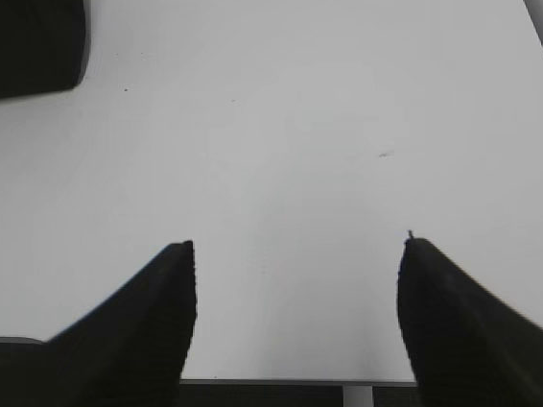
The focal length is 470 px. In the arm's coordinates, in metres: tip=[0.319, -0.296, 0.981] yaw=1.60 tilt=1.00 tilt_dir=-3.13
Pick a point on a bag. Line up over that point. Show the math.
Bag: at (34, 26)
Where the gripper would land: (288, 397)
Offset right in the picture ≈ -0.201 m
Offset up in the picture ≈ 0.266 m
Picture right, in the arm's axes = (cos(yaw), sin(yaw)) = (cos(1.60), sin(1.60)) = (-0.029, 1.000)
Picture up, in the arm's axes = (-sin(yaw), cos(yaw)) = (-1.000, -0.029)
Move = offset right × picture right + offset up × picture up = -0.201 × (-0.029, 1.000) + 0.266 × (-1.000, -0.029) = (-0.260, -0.209) m
New position = tip + move = (0.319, -0.296) + (-0.260, -0.209) = (0.059, -0.505) m
Distance to move = √((-0.260)² + (-0.209)²) = 0.334 m
Lined up before the move (within 0.02 m)? 0.334 ≥ 0.02, so no
